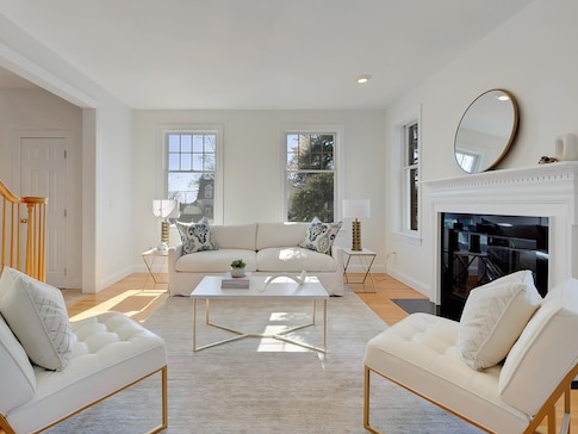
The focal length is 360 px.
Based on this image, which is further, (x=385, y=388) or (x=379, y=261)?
(x=379, y=261)

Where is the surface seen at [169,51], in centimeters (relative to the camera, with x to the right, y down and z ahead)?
(-117, -161, 333)

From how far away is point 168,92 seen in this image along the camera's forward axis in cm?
460

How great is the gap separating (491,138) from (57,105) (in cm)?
504

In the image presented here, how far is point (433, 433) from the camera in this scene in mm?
1869

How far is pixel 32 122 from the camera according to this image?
4.41 meters

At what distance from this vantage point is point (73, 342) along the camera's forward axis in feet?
5.43

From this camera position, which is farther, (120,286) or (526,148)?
(120,286)

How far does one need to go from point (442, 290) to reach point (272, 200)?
2747mm

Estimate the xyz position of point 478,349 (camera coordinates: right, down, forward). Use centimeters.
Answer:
(80, 57, 163)

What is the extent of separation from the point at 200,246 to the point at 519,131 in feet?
11.8

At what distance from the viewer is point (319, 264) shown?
442 centimetres

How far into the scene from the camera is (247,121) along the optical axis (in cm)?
561

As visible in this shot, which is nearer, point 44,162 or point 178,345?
point 178,345

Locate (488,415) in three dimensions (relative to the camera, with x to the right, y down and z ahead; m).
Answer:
(0.77, 0.77, 1.50)

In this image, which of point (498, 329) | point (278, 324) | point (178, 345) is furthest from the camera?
point (278, 324)

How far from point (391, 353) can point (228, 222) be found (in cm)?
415

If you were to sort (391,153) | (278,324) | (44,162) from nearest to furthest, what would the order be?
(278,324) → (44,162) → (391,153)

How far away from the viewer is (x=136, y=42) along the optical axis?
123 inches

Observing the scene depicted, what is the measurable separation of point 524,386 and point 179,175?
203 inches

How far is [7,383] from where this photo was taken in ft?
4.17

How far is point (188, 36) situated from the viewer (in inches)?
119

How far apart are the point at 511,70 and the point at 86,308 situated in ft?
15.0
